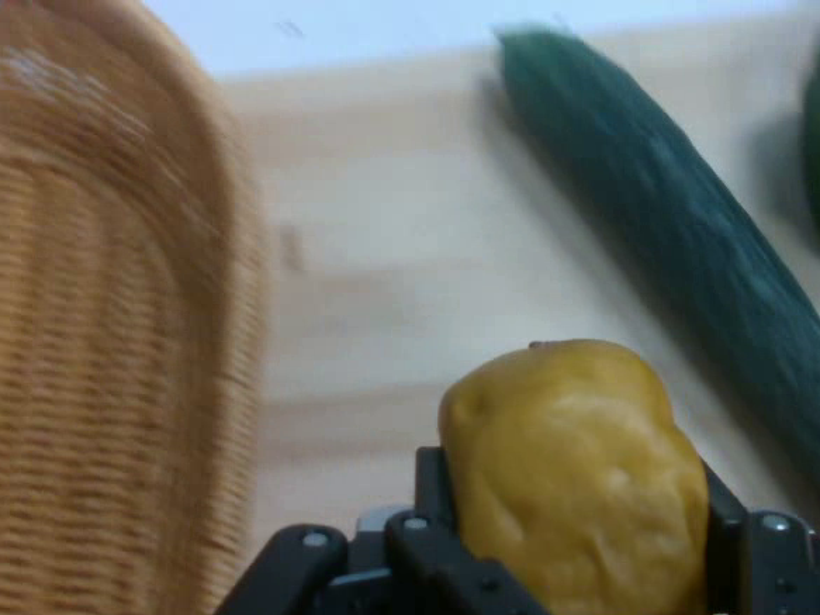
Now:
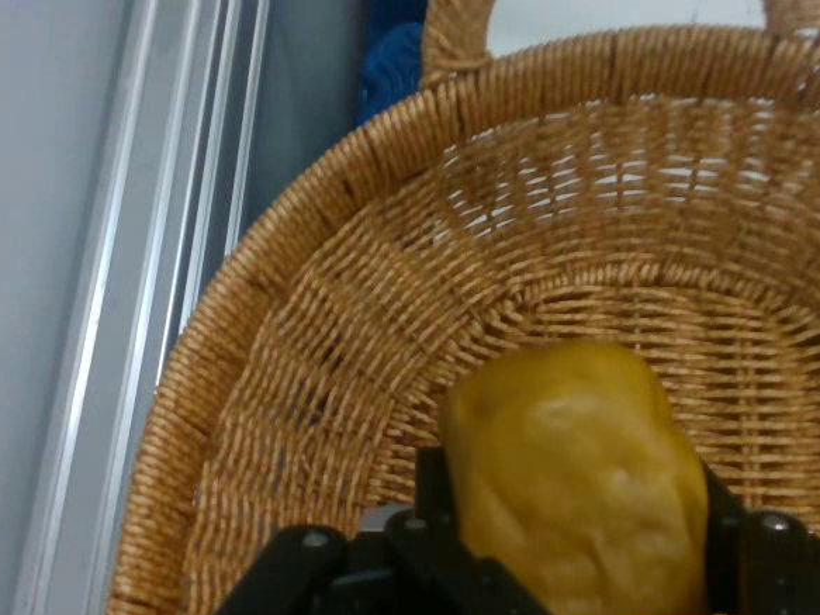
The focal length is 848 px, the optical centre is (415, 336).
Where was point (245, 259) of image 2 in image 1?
out of view
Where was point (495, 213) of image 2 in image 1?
out of view
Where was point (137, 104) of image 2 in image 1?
out of view
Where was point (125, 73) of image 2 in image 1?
out of view
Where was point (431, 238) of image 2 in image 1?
out of view
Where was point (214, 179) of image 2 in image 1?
out of view
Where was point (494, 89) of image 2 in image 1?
out of view
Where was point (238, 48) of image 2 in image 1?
out of view
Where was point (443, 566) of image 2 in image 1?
on the gripper
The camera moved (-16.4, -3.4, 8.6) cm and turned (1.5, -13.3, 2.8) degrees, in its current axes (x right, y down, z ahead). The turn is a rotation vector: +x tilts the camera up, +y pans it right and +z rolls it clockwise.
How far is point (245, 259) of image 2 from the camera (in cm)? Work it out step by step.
Same point in image 1: out of view, so can't triangulate
Depth by eye ≈ 25.8 cm
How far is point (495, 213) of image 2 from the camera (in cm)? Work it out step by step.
Same point in image 1: out of view, so can't triangulate
Depth by eye ≈ 28.2 cm
